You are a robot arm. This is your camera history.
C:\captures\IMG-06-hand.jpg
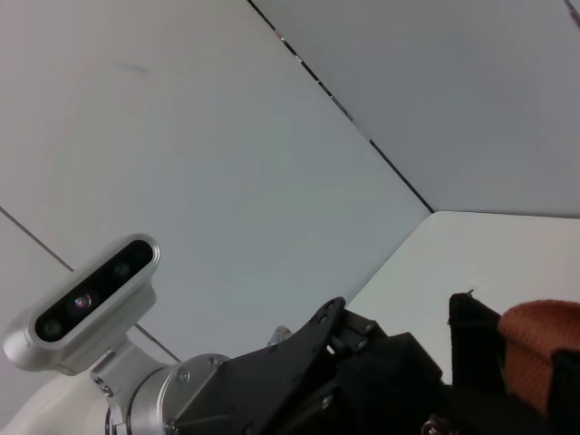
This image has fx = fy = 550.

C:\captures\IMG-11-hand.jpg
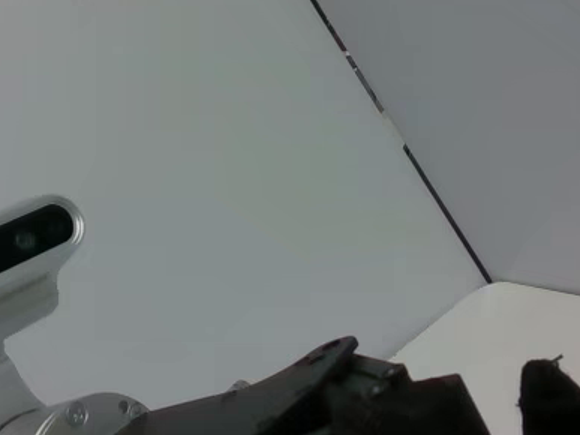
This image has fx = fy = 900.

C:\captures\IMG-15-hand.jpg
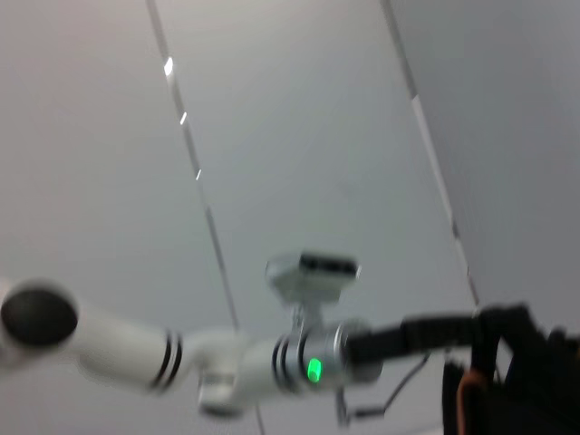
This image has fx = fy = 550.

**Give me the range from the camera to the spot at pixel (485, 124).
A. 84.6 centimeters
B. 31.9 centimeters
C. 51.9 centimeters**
A.

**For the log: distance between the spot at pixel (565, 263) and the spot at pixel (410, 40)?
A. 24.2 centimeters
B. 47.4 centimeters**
B.

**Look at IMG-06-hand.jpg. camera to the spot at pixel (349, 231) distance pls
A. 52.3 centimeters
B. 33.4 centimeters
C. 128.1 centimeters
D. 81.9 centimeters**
D.

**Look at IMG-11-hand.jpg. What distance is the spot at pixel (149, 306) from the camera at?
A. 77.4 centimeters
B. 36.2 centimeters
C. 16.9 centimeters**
A.

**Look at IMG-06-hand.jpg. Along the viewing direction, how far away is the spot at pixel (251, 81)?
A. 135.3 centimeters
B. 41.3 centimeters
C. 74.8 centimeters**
C.

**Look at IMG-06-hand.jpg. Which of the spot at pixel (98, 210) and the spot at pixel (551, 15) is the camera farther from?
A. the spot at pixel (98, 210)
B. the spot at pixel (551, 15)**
A.

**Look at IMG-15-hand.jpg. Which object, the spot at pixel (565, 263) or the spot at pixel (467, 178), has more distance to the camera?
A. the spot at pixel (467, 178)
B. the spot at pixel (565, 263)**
A.

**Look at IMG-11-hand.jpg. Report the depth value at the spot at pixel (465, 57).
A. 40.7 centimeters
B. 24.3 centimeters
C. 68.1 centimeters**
C.

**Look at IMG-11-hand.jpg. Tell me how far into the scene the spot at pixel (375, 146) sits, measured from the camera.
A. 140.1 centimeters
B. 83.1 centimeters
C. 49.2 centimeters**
B.

